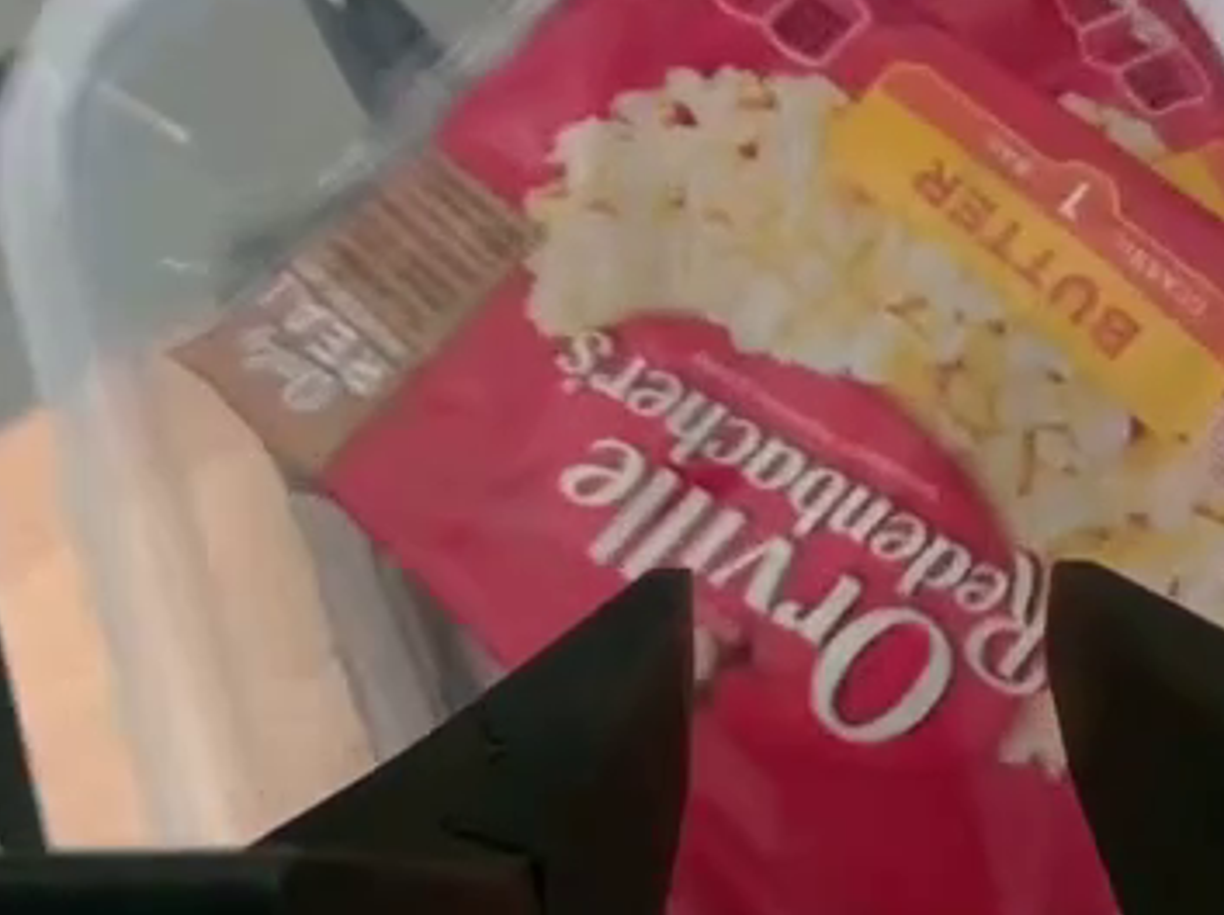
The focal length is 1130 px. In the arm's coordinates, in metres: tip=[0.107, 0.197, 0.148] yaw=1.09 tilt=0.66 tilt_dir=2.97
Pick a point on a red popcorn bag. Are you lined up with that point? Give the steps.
Red popcorn bag: pixel (774, 324)
Going straight down, the gripper lands at: (921, 652)
Gap right in the image: about -0.018 m
Gap up in the image: about 0.045 m
Image right, in the arm's axes = (cos(yaw), sin(yaw)) = (cos(1.09), sin(1.09)) = (0.462, 0.887)
Image up, in the arm's axes = (-sin(yaw), cos(yaw)) = (-0.887, 0.462)
Move = gap right * image right + gap up * image up = -0.018 * (0.462, 0.887) + 0.045 * (-0.887, 0.462) = (-0.048, 0.005) m
New position = tip + move = (0.107, 0.197) + (-0.048, 0.005) = (0.059, 0.202) m
Length of the move = sqrt((-0.048)^2 + 0.005^2) = 0.048 m
Lined up (within 0.02 m)? 0.048 >= 0.02, so no
